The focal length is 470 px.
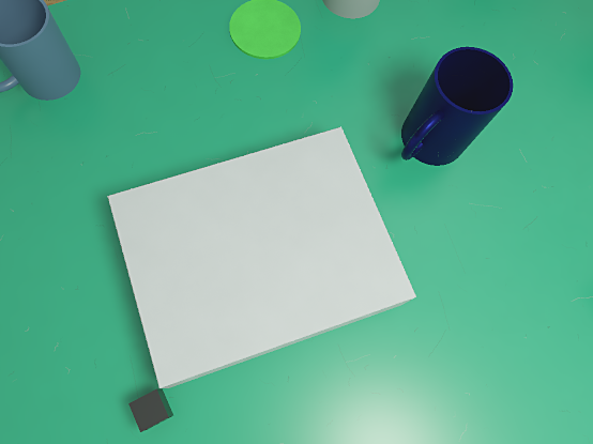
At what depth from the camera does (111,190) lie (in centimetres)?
49.5

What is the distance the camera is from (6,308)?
1.457 feet

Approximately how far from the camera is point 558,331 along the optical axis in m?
0.48

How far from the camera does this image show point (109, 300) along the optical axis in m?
0.46

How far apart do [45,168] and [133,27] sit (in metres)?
0.20

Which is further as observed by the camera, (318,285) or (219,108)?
(219,108)

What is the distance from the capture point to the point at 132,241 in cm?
42.9

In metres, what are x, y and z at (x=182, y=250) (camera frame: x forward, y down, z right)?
(0.431, 0.027, -0.107)

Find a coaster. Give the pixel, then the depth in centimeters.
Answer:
(264, 28), 57.8 centimeters

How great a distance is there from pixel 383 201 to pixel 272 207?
5.33 inches

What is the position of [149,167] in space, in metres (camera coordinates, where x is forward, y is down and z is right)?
(0.508, -0.060, -0.162)

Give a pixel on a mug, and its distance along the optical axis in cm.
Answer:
(30, 59), 46.3 cm

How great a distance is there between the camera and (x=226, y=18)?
58.3cm

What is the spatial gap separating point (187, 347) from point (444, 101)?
0.32 metres

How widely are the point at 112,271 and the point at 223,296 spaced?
13.0cm

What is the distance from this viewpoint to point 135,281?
16.41 inches

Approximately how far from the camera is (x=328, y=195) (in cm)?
46.2

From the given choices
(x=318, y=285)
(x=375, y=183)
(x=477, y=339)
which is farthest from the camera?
(x=375, y=183)

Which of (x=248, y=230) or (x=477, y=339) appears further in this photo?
(x=477, y=339)
